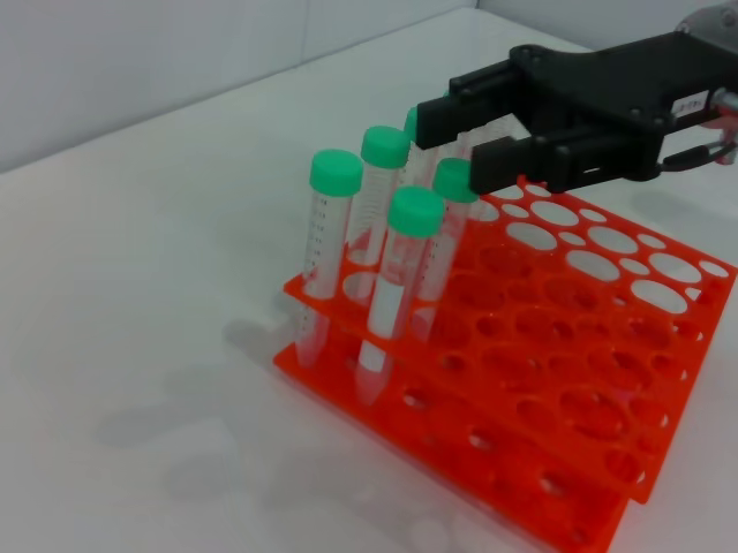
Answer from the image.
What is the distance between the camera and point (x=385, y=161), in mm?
301mm

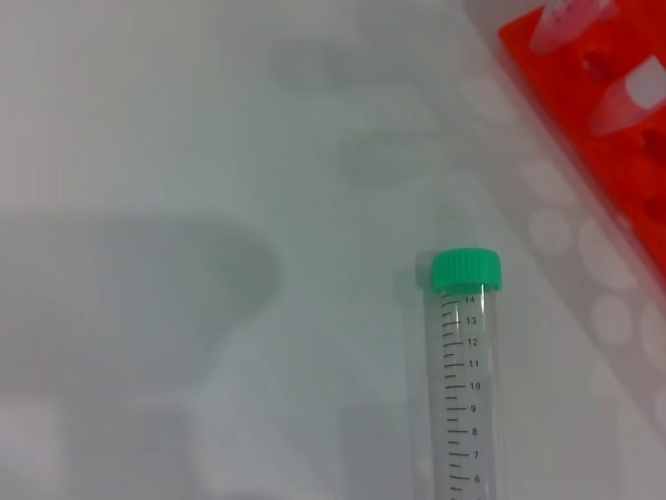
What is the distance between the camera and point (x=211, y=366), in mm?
179mm

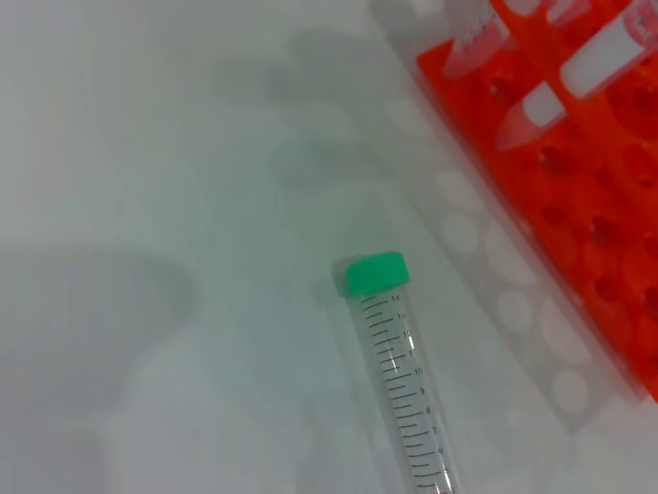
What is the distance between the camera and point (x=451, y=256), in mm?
242mm

